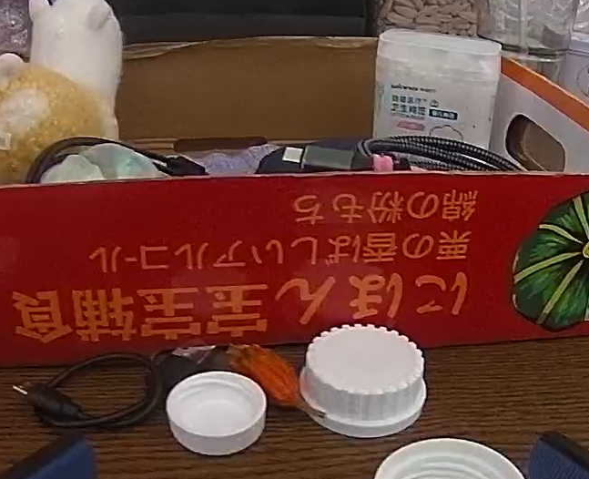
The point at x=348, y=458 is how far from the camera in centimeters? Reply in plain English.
Close to 19 cm.
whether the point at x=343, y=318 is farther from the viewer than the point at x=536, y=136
Nope
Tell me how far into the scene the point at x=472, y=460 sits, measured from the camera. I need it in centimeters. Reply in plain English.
It's about 16 cm away.
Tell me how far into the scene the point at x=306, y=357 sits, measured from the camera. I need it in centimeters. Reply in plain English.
Roughly 23 cm.
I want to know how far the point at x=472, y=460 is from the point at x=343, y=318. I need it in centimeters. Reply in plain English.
That's roughly 8 cm.
